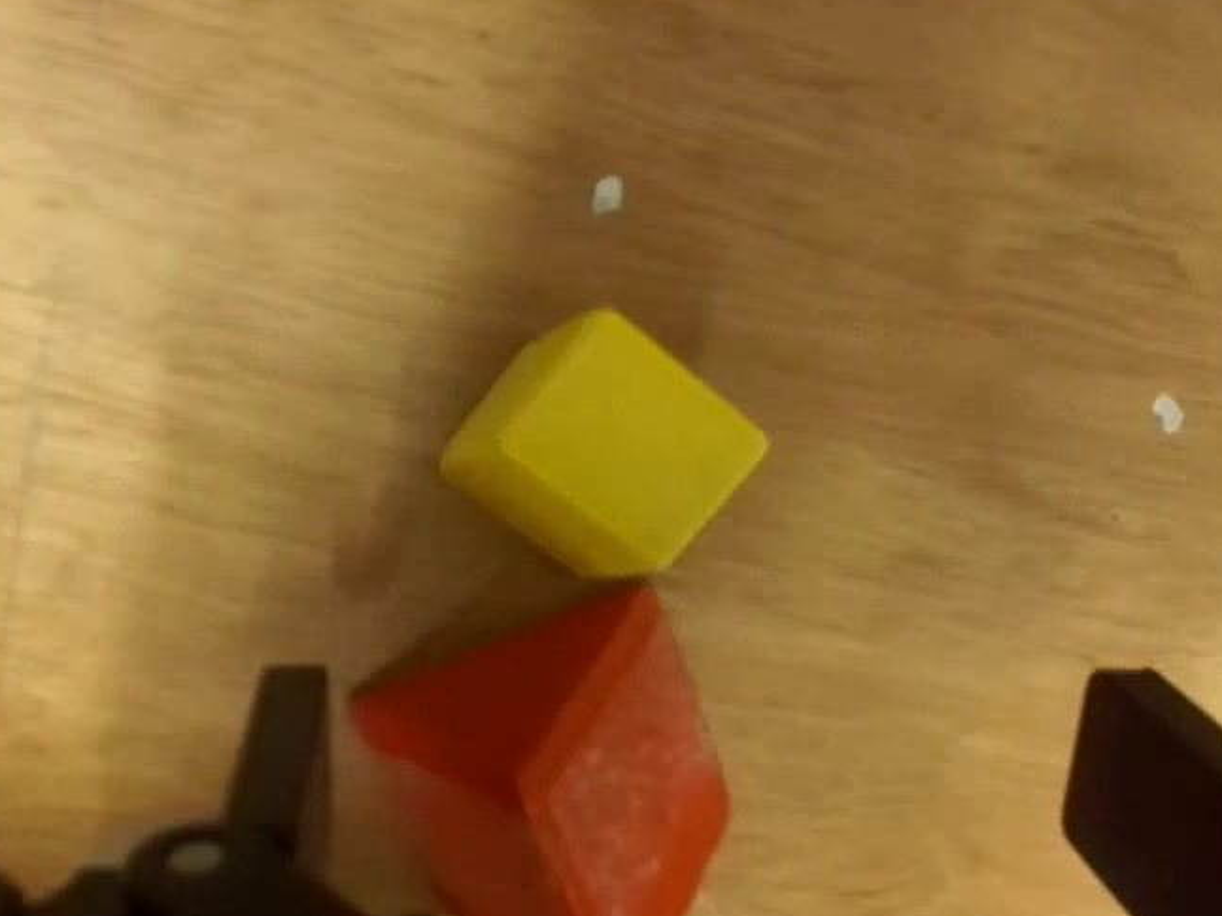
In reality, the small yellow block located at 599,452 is 3 cm wide.
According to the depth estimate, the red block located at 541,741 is 16 cm from the camera.
